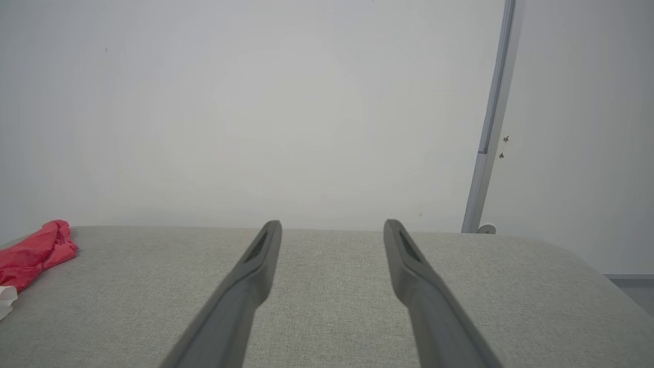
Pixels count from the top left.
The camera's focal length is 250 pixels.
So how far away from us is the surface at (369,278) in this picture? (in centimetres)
31.8 centimetres
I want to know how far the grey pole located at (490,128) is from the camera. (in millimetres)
535 millimetres
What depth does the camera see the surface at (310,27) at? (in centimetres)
47.0 centimetres
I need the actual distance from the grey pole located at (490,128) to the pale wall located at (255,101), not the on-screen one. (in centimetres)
50.5 centimetres
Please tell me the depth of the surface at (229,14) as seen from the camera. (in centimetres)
47.4 centimetres
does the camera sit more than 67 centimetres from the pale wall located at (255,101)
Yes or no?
No
